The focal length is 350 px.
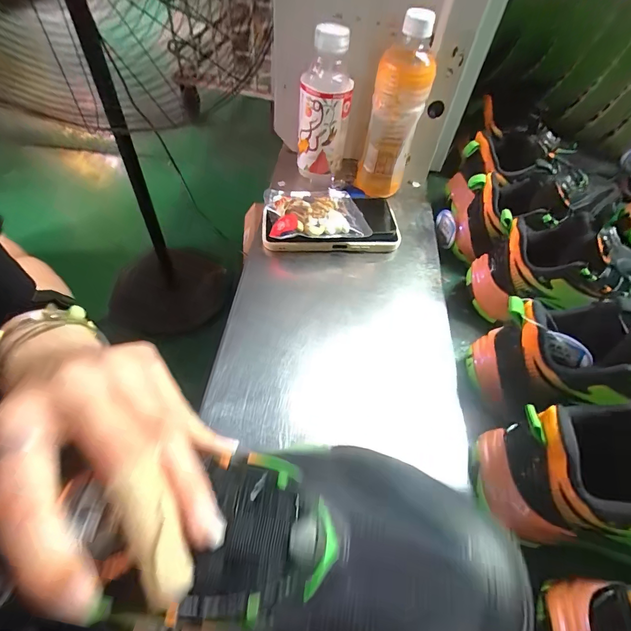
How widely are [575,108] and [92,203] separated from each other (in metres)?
2.068

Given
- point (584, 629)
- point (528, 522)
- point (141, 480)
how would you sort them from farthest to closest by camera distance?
1. point (528, 522)
2. point (584, 629)
3. point (141, 480)

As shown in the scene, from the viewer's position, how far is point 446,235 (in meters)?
0.477

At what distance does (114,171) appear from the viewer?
67.63 inches

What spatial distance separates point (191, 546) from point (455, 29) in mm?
546

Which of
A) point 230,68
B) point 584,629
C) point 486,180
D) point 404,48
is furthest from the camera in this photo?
point 230,68

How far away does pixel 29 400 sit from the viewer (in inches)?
5.78

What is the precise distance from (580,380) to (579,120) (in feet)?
1.507

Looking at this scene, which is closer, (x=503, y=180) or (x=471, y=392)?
(x=471, y=392)

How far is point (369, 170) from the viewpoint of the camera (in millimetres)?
500

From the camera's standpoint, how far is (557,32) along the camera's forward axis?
449mm

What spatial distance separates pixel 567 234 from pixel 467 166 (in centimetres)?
18.8

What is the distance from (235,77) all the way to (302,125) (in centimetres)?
145.4

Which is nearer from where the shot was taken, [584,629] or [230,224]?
[584,629]

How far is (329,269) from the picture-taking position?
1.471 feet

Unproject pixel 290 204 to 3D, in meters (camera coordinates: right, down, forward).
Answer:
(-0.029, -0.132, 0.421)

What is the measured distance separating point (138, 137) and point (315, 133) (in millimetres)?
579

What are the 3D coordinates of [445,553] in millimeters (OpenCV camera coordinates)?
(54, 98, 146)

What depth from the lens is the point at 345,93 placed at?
42.2 cm

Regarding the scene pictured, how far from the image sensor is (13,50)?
59.8cm

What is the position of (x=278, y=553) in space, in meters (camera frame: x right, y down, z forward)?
(-0.015, 0.099, 0.147)

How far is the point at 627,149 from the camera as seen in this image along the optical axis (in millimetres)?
563

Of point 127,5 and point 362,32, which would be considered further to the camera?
point 127,5
